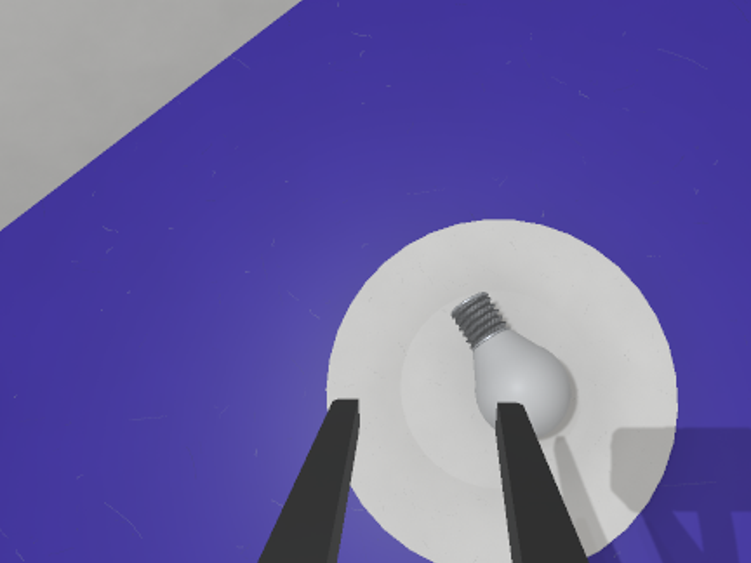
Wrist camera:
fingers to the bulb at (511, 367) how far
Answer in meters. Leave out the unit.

0.214

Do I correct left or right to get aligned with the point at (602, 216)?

right

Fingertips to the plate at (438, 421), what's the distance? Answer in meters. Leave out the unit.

0.264

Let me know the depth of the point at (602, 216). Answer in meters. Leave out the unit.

0.395

